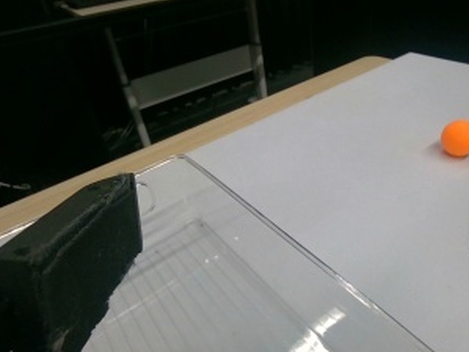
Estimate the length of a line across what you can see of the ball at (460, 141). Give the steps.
Actual span ≈ 4.2 cm
Endpoints: (460, 120), (460, 157)
Apparent span = 157 − 120 = 37 px
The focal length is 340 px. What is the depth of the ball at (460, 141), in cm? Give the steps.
Depth = focal length × actual span / apparent span = 340 × 4.2 / 37 = 38.6 cm
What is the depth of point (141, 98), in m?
1.71
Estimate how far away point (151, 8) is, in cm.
102.1
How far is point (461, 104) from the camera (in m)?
0.49
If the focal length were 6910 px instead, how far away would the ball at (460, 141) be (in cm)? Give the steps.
Depth = focal length × actual span / apparent span = 6910 × 4.2 / 37 = 784.4 cm
